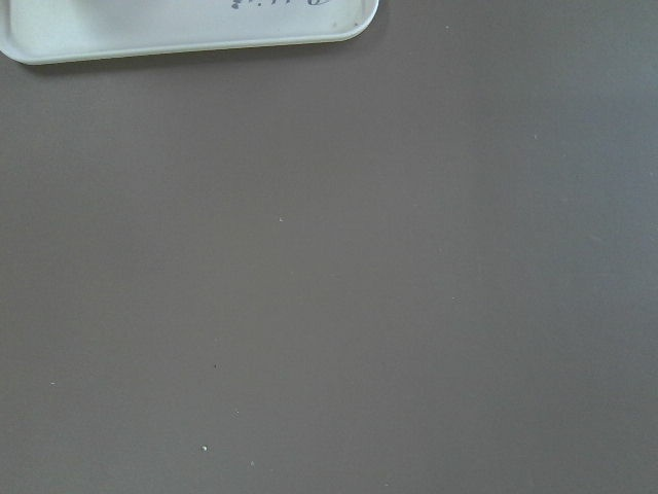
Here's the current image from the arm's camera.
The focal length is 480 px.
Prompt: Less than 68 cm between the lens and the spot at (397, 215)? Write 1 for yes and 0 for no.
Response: 1

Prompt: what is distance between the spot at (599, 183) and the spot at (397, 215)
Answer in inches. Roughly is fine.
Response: I'd say 6 in.

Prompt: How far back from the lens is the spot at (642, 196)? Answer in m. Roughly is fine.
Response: Around 0.37 m.

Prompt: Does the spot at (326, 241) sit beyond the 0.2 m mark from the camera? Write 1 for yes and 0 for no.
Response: 1

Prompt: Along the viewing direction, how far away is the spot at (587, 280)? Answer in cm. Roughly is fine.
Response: Roughly 37 cm.

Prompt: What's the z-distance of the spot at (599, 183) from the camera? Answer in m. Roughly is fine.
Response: The depth is 0.37 m.

